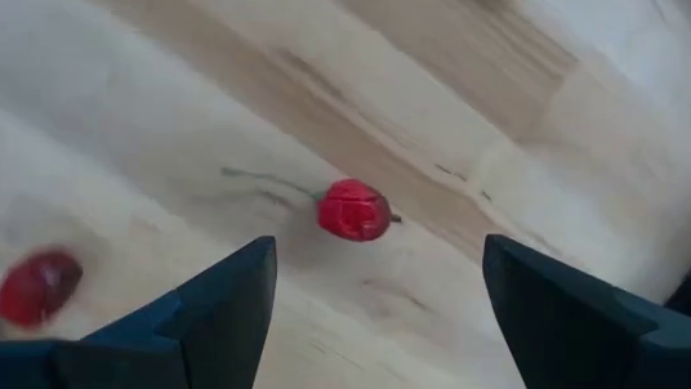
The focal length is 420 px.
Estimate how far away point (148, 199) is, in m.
0.138
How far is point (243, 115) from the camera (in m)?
0.140
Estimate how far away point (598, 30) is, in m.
0.147
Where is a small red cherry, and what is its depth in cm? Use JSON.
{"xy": [41, 281], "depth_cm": 12.3}
